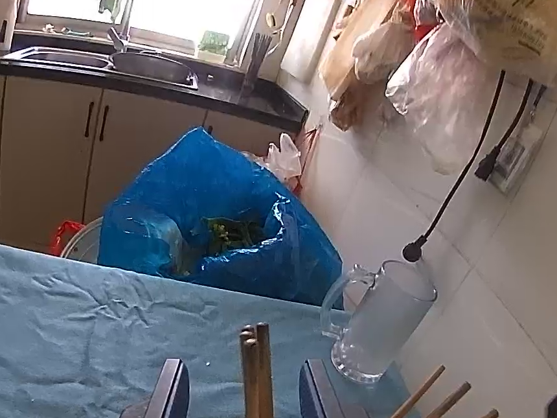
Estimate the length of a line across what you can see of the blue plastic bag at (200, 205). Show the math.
Physical size ≈ 38.7 cm
Edge pixels: (124, 191), (321, 229)
Apparent size = sqrt((321 - 124)^2 + (229 - 191)^2) = 201 px
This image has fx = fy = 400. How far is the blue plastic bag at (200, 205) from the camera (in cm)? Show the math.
Distance = focal length * physical size / apparent size = 400 * 38.7 / 201 = 77.0 cm
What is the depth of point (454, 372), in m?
0.560
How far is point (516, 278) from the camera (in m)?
0.477
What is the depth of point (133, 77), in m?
1.223
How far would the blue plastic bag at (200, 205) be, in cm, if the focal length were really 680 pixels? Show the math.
Distance = focal length * physical size / apparent size = 680 * 38.7 / 201 = 130.9 cm
